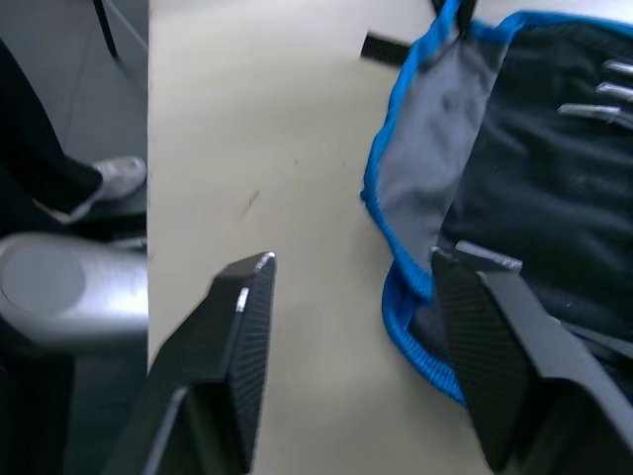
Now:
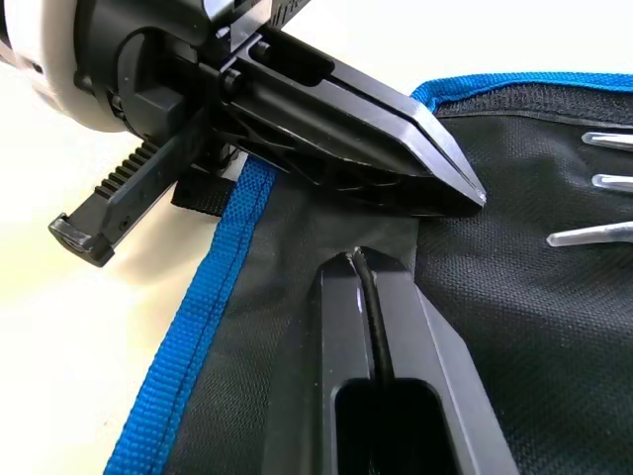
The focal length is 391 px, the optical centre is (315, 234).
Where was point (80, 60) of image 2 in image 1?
out of view
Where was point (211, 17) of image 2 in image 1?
out of view
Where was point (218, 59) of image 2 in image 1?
out of view
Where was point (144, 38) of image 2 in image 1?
out of view
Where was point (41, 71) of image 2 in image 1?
out of view
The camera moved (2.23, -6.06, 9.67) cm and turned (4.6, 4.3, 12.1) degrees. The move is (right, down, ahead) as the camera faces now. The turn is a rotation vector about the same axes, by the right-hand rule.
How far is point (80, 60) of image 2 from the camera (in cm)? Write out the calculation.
Same point in image 1: out of view, so can't triangulate
Estimated depth ≈ 9.2 cm
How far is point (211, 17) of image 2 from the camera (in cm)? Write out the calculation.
Same point in image 1: out of view, so can't triangulate
Estimated depth ≈ 8.1 cm
